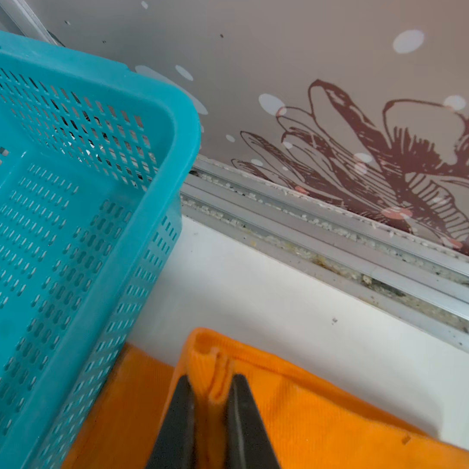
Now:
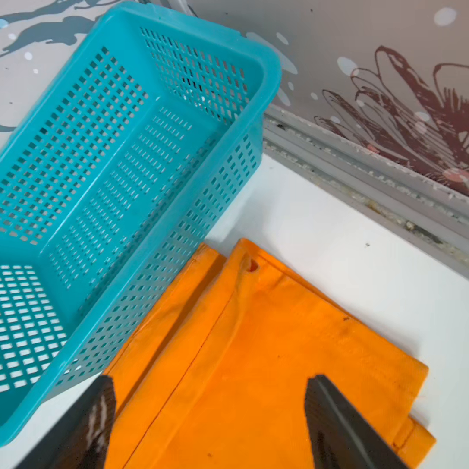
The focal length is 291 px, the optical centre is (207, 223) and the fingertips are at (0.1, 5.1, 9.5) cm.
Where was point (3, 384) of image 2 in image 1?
out of view
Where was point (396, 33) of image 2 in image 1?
[337, 64]
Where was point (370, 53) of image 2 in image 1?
[302, 89]
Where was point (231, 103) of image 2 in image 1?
[130, 159]
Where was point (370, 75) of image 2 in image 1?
[301, 114]
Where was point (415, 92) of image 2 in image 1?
[357, 133]
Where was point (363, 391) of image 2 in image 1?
out of view
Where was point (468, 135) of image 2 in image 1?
[416, 176]
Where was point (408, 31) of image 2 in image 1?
[354, 62]
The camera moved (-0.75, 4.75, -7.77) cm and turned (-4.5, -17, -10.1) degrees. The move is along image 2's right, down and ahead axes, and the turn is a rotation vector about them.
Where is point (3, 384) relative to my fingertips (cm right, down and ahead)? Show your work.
Same point in image 1: out of view, so can't triangulate
Depth: about 25.3 cm
Right of the camera: about -17.8 cm
Down from the camera: about 13.1 cm
Offset = (right, down, depth) - fingertips = (-17.8, 13.1, 25.3) - (0.1, 5.1, 9.5) = (-17.9, 8.0, 15.8) cm
Between the fingers? no
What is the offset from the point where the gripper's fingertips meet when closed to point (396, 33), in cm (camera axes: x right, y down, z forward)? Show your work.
Same point in image 1: (337, 64)
Lens distortion: small
With the camera's turn undone = (337, 64) rotated by (4.5, 17, 10.1) degrees = (511, 32)
Parallax in x = 511 - 396 = 115 px
Pixels from centre = 511 - 207 = 304 px
Depth = (focal length * move right - pixels from centre * move ahead) / parallax = (291 * (-0.75) - 304 * (-7.77)) / 115 = (-218.25 - (-2362.08)) / 115 = 2143.83 / 115 = 18.6 cm
Right of the camera: about 12.1 cm
Down from the camera: about -11.4 cm
Offset = (right, down, depth) - fingertips = (12.1, -11.4, 18.6) - (0.1, 5.1, 9.5) = (12.0, -16.5, 9.1) cm
Between the fingers? no
